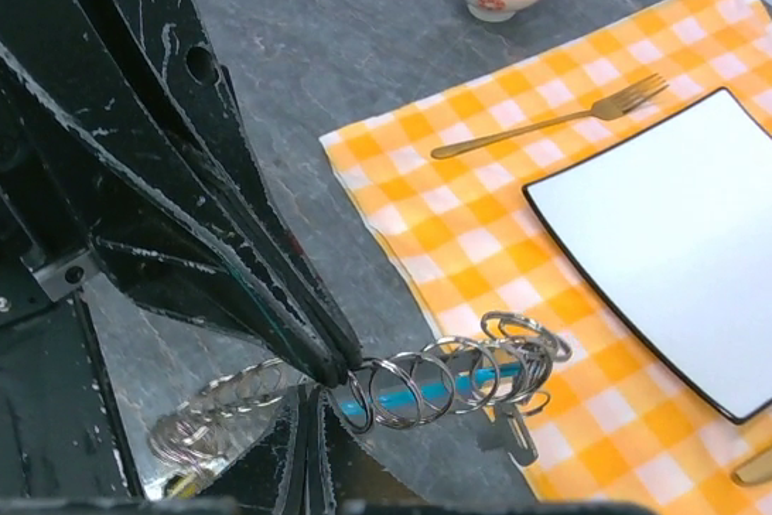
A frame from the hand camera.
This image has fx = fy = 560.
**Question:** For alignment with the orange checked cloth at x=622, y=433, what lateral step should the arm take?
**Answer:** Probably 20.0 centimetres right.

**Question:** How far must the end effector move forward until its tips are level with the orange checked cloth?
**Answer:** 9.5 centimetres forward.

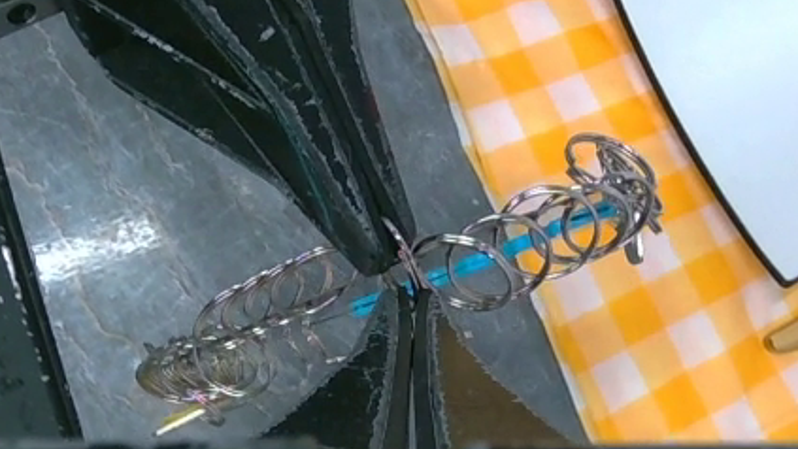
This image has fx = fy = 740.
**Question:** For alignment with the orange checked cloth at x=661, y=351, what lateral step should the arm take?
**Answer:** Probably 12.8 centimetres right.

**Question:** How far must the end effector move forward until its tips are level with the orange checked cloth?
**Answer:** 11.4 centimetres forward.

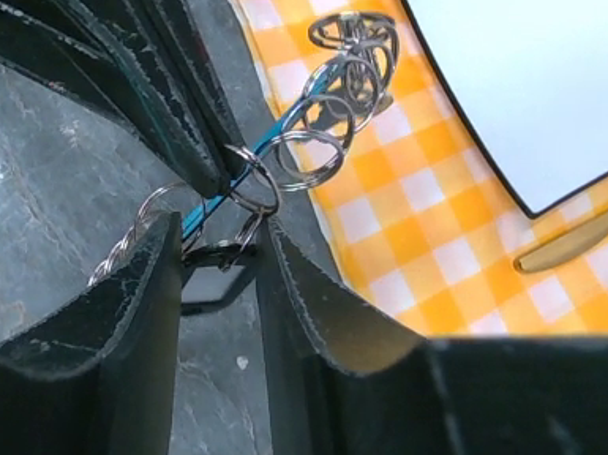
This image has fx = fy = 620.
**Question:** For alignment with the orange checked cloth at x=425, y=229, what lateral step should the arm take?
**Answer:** Probably 13.1 centimetres right.

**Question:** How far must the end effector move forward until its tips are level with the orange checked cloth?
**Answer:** 13.5 centimetres forward.

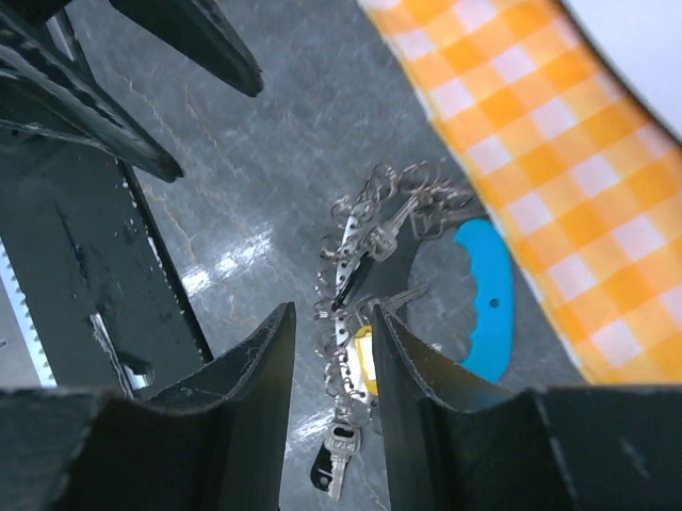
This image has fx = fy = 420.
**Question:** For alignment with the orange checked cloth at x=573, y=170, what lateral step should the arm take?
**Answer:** Probably 16.5 centimetres right.

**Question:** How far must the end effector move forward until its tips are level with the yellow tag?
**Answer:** 6.6 centimetres forward.

